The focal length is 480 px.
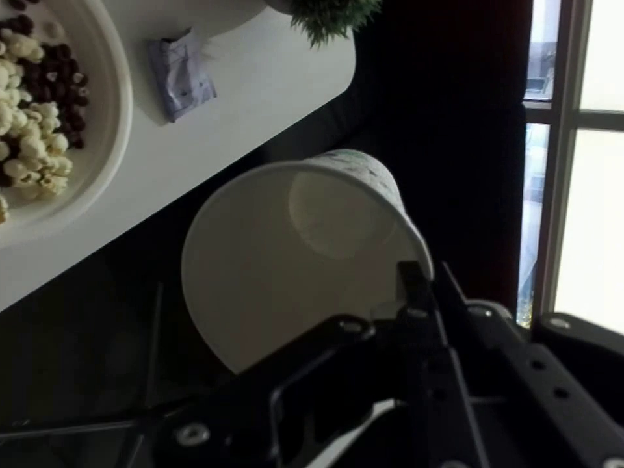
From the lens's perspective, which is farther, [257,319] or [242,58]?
[242,58]

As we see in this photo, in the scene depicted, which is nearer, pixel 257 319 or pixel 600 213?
pixel 257 319

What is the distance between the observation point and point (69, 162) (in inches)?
14.26

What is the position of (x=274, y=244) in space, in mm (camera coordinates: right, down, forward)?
(-17, 5, 222)

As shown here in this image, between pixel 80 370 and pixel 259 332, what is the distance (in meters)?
1.17

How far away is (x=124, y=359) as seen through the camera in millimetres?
1283

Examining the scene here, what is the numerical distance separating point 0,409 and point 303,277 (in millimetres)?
1143

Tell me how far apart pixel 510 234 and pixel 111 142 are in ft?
3.78

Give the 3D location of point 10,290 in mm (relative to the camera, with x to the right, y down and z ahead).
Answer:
(-219, 41, 360)

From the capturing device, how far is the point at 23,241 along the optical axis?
337 millimetres

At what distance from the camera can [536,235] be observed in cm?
147.3

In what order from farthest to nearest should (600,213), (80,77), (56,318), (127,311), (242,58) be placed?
(600,213) → (127,311) → (56,318) → (242,58) → (80,77)

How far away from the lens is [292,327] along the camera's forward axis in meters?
0.21

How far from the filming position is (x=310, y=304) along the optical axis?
0.22m

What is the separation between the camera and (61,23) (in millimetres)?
350

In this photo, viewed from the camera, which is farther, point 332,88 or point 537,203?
point 537,203

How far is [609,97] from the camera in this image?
3.949 feet

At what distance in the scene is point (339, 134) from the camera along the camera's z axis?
112.5 centimetres

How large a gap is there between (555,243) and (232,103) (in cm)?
128.7

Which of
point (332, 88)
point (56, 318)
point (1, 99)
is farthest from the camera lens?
point (56, 318)

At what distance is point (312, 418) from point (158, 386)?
1.34 meters

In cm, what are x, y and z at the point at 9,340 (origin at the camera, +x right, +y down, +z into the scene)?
(-64.6, 22.8, 105.7)

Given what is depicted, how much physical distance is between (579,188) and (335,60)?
1079mm
